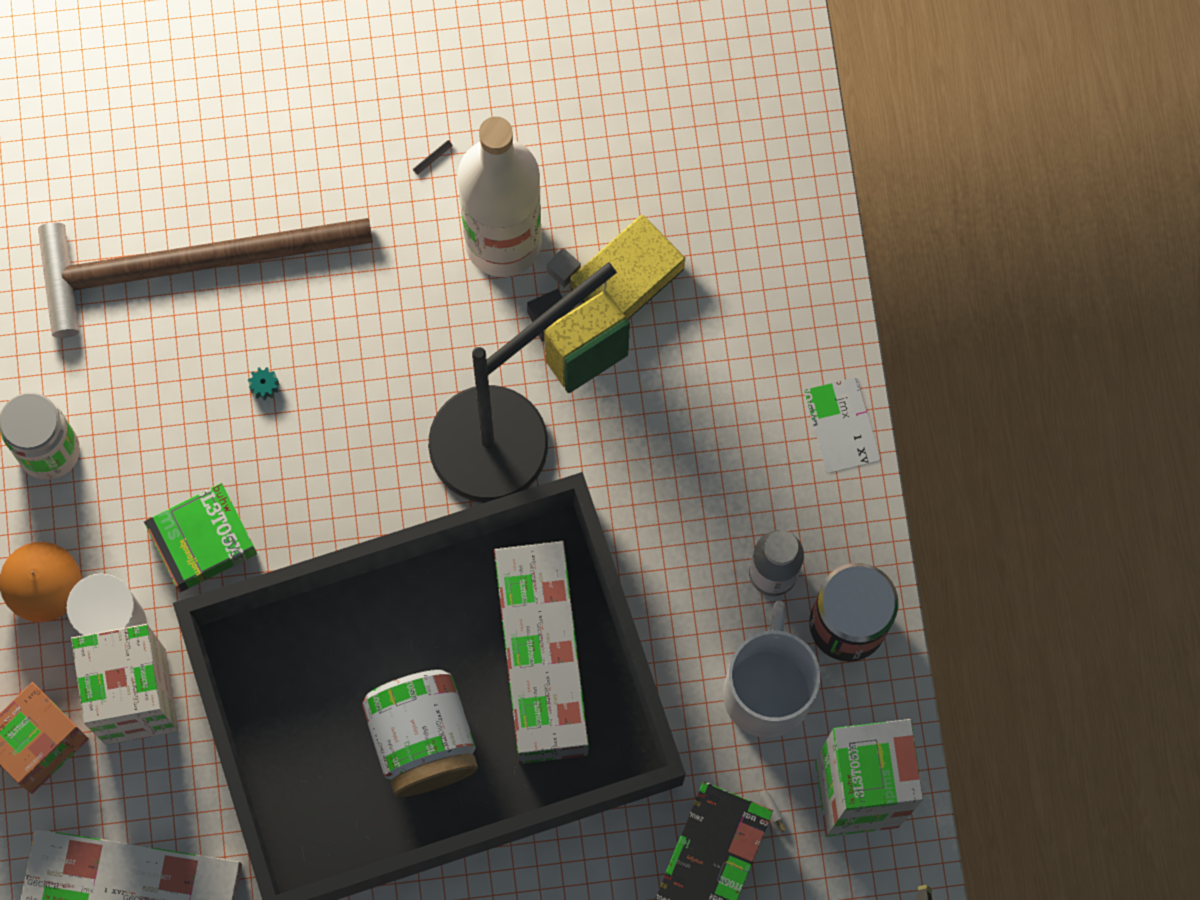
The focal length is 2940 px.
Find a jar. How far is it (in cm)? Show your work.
Position in the image: (39, 436)
Endpoints: (12, 453), (65, 418)
Span in pixels = sqrt((65 - 12)^2 + (453 - 418)^2) = 64 px
Physical span ≈ 5.9 cm
Depth = focal length * physical span / span in pixels = 2940 * 5.9 / 64 = 271.0 cm
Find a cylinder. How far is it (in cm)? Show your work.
Position in the image: (103, 605)
Endpoints: (67, 608), (134, 596)
Span in pixels = sqrt((134 - 67)^2 + (608 - 596)^2) = 68 px
Physical span ≈ 6.2 cm
Depth = focal length * physical span / span in pixels = 2940 * 6.2 / 68 = 268.1 cm
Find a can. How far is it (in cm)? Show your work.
Position in the image: (853, 612)
Endpoints: (817, 597), (889, 627)
Span in pixels = sqrt((889 - 817)^2 + (627 - 597)^2) = 78 px
Physical span ≈ 7.1 cm
Depth = focal length * physical span / span in pixels = 2940 * 7.1 / 78 = 267.6 cm
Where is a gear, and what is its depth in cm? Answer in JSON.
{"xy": [261, 387], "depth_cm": 283.1}
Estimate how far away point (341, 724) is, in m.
2.764
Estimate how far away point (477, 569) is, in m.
2.803
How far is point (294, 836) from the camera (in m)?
2.738
